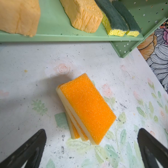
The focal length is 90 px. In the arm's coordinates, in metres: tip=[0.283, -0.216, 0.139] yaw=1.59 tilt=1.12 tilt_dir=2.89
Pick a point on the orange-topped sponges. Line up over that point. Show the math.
Orange-topped sponges: at (86, 107)
Going straight down, the gripper lands at: (59, 142)
Offset right in the image: about 0.025 m
Offset up in the image: about 0.051 m
Image right, in the arm's axes = (cos(yaw), sin(yaw)) = (cos(1.59), sin(1.59)) = (-0.019, 1.000)
Image up, in the arm's axes = (-sin(yaw), cos(yaw)) = (-1.000, -0.019)
Move = offset right * image right + offset up * image up = 0.025 * (-0.019, 1.000) + 0.051 * (-1.000, -0.019) = (-0.051, 0.024) m
Goal = tip + move = (0.283, -0.216) + (-0.051, 0.024) = (0.232, -0.192) m
Length of the move = sqrt((-0.051)^2 + 0.024^2) = 0.056 m
Already lined up (within 0.02 m)? 0.056 >= 0.02, so no
